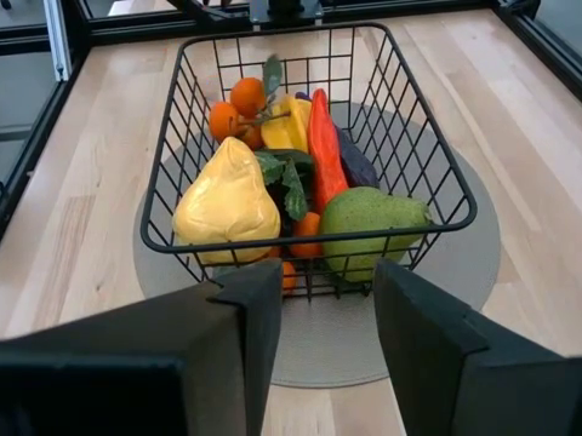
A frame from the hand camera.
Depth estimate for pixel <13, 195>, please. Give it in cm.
45.2 cm.
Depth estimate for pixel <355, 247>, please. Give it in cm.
29.2 cm.
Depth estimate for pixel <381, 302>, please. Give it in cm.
9.5 cm.
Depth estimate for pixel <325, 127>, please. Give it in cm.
39.2 cm.
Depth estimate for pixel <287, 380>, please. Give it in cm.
29.8 cm.
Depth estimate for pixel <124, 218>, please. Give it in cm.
42.5 cm.
